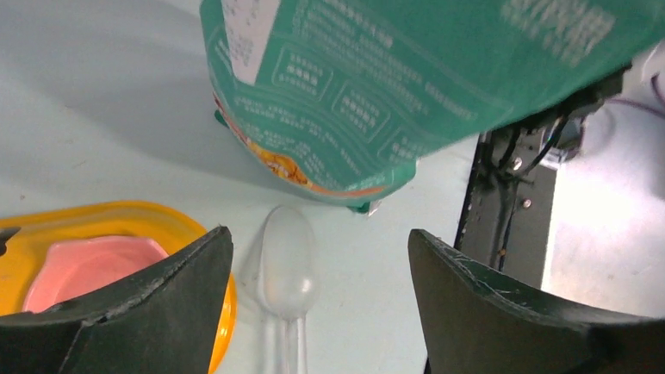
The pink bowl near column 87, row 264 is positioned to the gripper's left.
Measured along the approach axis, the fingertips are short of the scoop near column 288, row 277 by 9.9 cm.
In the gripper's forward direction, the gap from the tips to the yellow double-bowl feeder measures 8.2 cm.
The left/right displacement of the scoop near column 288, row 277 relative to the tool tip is 3.3 cm to the left.
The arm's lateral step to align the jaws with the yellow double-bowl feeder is 26.9 cm to the left.
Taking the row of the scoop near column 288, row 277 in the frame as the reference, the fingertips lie above it.
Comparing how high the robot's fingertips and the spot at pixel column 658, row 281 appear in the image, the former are higher.
